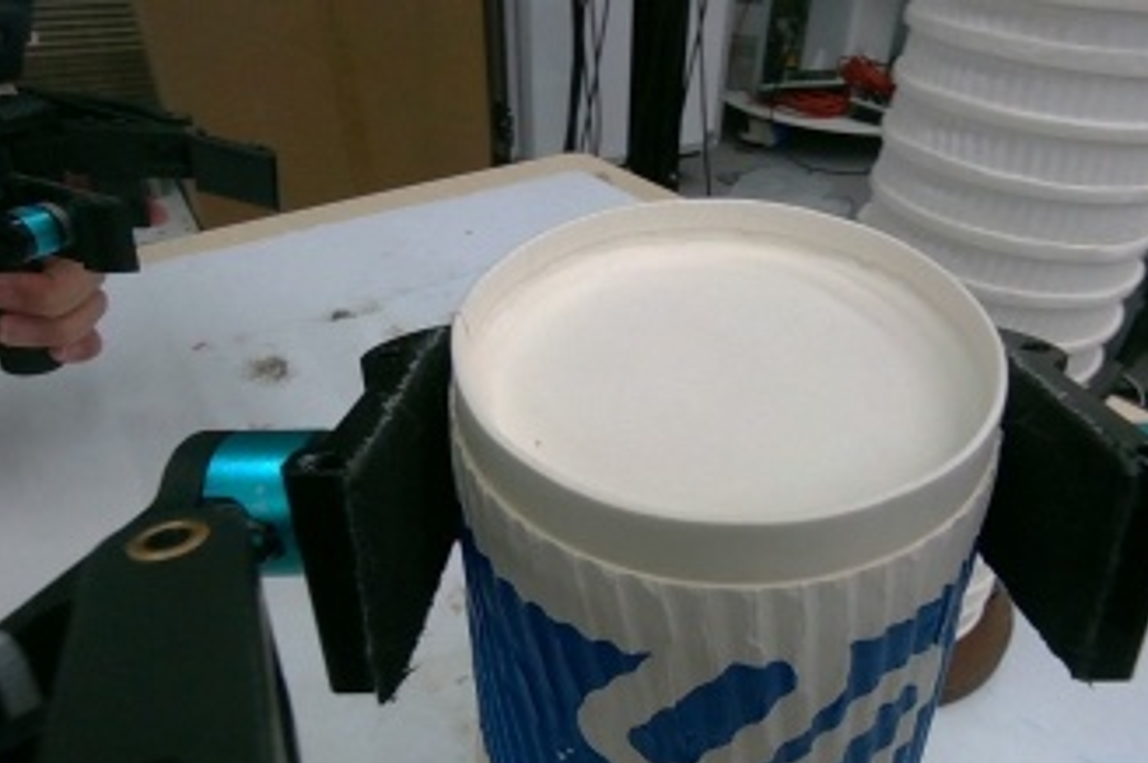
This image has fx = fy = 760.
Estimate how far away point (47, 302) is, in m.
0.305
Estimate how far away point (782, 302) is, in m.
0.092
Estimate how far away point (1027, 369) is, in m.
0.088
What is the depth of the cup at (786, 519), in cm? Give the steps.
Actual size: about 5.1 cm
Opposite edges: (467, 519), (978, 519)
Apparent size = 978 - 467 = 511 px
Distance = focal length * actual size / apparent size = 760 * 5.1 / 511 = 7.6 cm
